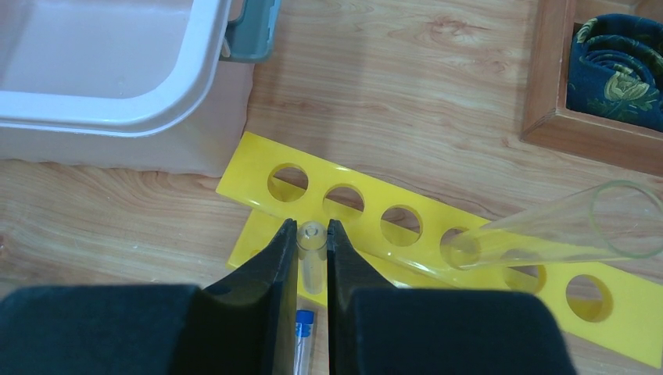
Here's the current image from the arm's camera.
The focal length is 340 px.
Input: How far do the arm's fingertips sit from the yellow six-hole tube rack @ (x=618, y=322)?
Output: 15.1 cm
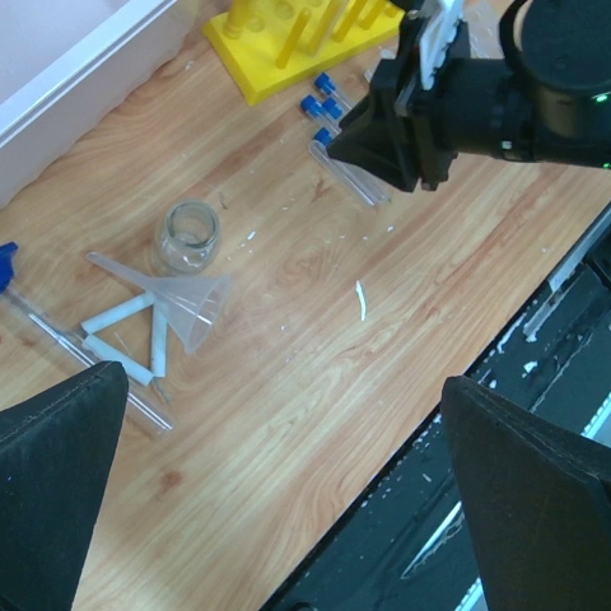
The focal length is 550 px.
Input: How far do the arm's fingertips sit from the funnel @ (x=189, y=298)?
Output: 24.8 cm
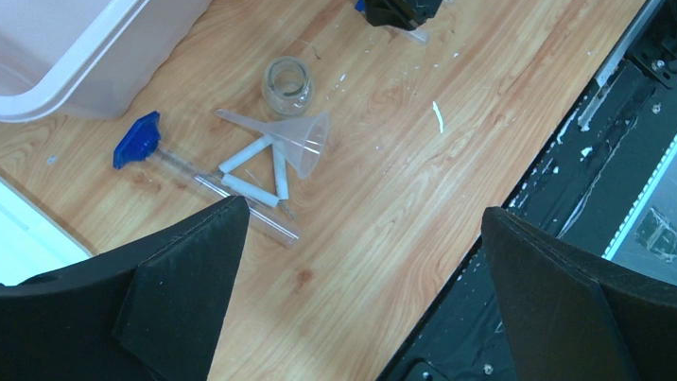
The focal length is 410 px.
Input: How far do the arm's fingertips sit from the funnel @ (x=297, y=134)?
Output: 21.7 cm
